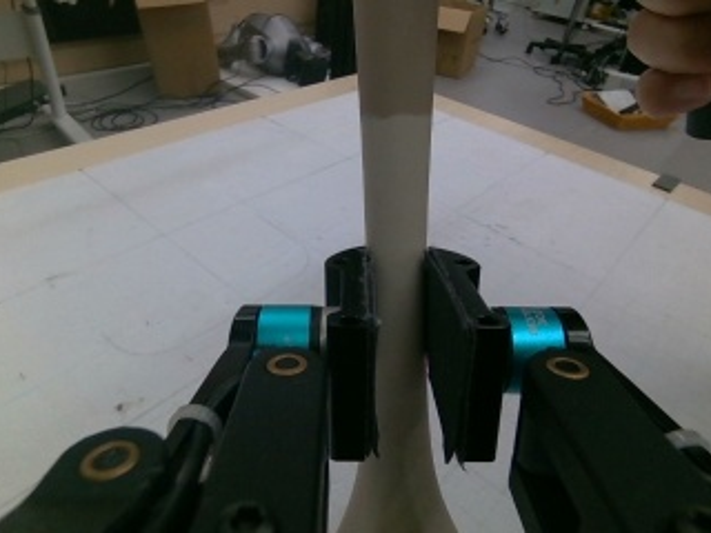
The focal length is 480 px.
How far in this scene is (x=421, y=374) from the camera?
0.107 meters

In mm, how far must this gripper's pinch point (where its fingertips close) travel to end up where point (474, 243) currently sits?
283

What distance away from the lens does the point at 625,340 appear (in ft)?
1.023

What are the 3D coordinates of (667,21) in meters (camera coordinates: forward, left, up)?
(0.162, -0.105, 0.083)

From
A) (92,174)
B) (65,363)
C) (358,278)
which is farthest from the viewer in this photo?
(92,174)

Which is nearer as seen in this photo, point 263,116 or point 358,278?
point 358,278

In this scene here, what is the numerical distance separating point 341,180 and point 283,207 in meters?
0.071

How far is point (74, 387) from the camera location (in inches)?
9.62

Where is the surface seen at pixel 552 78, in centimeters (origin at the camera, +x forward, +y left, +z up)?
(314.7, -128.4, 122.7)

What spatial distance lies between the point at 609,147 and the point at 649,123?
1.483ft

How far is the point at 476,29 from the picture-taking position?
2.939 meters

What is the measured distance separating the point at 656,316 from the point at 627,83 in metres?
3.093

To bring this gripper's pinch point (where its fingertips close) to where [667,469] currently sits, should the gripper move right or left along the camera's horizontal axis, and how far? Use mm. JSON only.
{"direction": "right", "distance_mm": 25}

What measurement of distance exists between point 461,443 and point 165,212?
346 millimetres

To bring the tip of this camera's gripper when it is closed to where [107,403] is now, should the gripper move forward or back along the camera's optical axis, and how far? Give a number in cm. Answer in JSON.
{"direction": "forward", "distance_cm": 12.6}

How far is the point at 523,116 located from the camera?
8.345ft

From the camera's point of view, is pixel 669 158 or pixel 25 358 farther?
pixel 669 158

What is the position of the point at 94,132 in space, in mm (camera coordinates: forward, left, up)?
(1912, 1046, 538)

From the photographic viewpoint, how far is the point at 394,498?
0.367 feet

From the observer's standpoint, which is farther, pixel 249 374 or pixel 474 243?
pixel 474 243

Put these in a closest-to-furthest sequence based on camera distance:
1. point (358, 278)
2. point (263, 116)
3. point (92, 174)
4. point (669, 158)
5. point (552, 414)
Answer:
point (552, 414)
point (358, 278)
point (92, 174)
point (263, 116)
point (669, 158)

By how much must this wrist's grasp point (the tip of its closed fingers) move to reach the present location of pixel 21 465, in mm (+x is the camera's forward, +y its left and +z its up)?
(98, 157, -81)

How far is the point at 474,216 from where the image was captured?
0.415 meters

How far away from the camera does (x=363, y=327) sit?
0.252ft

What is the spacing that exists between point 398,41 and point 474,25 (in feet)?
10.498

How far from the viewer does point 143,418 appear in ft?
0.771

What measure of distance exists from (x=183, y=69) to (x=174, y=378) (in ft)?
7.530
